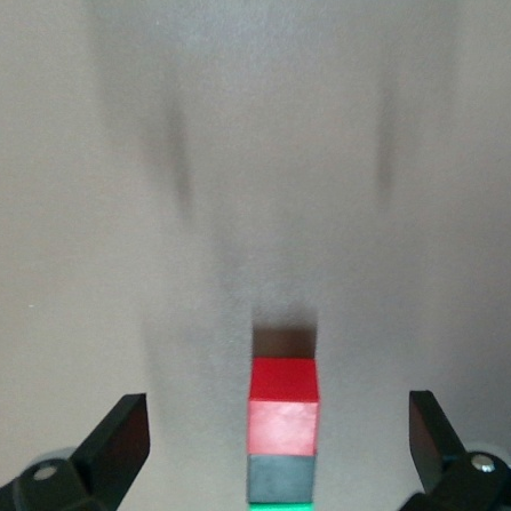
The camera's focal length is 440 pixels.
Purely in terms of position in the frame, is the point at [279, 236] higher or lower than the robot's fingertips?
Higher.
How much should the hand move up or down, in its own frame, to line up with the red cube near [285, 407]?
1.0 inches down.
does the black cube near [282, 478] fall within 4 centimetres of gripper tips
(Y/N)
N.
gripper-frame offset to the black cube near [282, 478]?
0.1 inches to the left, 2.7 inches down and 2.0 inches forward.
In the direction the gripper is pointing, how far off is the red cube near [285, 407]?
1.7 inches.
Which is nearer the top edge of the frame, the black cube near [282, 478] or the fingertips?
The fingertips.
